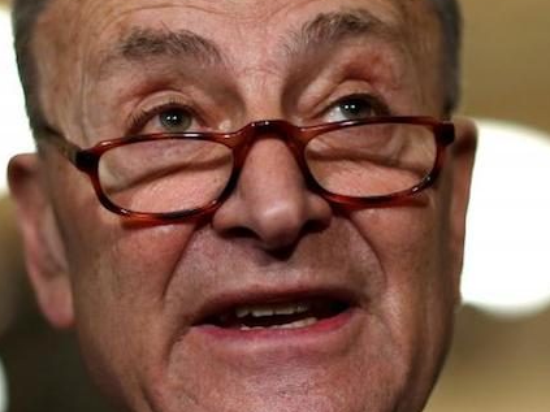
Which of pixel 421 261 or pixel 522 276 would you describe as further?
pixel 522 276

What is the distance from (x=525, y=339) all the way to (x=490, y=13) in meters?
0.65

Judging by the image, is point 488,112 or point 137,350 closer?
point 137,350

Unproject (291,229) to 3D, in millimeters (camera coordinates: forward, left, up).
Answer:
(1568, -17, -23)

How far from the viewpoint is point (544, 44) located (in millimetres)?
3086

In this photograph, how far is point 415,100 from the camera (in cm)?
175

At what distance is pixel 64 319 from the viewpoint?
75.0 inches

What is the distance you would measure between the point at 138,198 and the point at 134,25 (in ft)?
0.62

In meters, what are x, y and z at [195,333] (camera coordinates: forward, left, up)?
(1.64, 0.08, -0.13)

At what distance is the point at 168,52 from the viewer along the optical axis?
1684mm

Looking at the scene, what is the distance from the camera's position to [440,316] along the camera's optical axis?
1.71 meters

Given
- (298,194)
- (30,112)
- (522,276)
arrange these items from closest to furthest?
1. (298,194)
2. (30,112)
3. (522,276)

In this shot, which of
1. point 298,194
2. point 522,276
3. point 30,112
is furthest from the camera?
point 522,276

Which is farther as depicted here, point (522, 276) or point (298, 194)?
point (522, 276)

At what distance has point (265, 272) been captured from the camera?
1.59m

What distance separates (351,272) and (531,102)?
153 cm

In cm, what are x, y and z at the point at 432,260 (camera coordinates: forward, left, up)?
(170, -17, -6)

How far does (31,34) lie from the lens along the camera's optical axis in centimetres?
190

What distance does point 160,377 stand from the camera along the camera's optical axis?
164 cm

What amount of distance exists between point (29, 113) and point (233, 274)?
0.43 metres

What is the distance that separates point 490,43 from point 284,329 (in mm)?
1616

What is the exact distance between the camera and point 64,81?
180 cm

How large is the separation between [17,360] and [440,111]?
4.52 ft
